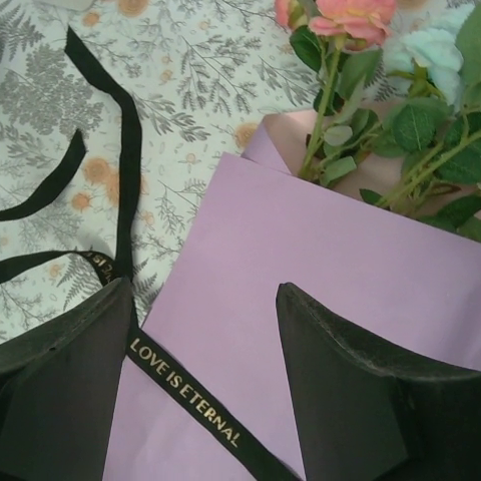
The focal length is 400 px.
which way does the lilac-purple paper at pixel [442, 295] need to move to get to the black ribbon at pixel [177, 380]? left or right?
left
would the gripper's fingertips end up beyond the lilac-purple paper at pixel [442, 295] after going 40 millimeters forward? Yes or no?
no
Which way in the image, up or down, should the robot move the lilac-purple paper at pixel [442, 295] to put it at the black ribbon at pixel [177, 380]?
down
